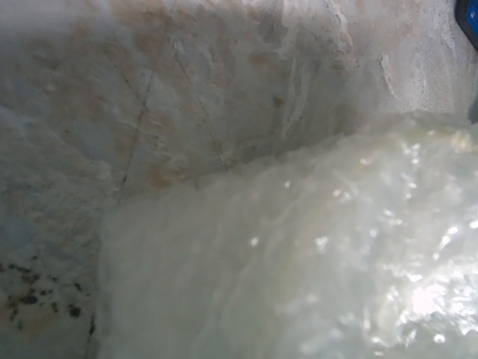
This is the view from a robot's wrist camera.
Query: Determine the left-right offset of the bubble wrap seen at <438, 194> from the fingertips.
A) right 0.042 m
B) left 0.042 m
Result: A
Query: What's the distance to the bubble wrap seen at <438, 194> from the camera position?
A) 0.048 m
B) 0.075 m
C) 0.116 m
D) 0.031 m
Result: B
